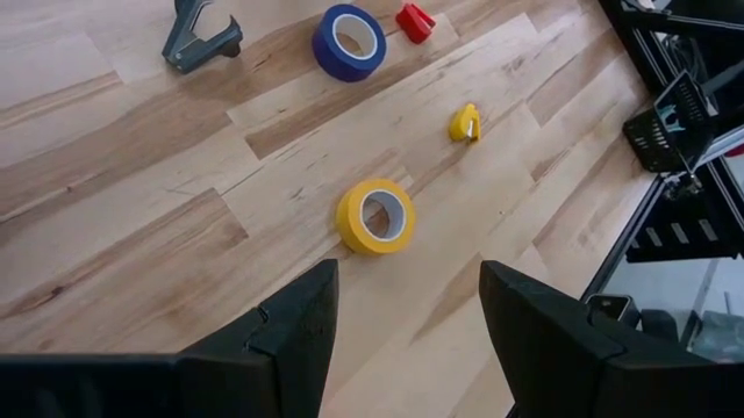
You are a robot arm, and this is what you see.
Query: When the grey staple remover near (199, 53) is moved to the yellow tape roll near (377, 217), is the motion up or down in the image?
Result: Down
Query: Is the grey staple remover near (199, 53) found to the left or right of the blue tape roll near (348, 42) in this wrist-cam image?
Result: Left
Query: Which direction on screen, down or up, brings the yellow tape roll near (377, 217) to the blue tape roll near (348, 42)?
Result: Up
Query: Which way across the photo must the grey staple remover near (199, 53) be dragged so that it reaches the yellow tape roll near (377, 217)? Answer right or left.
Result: Right
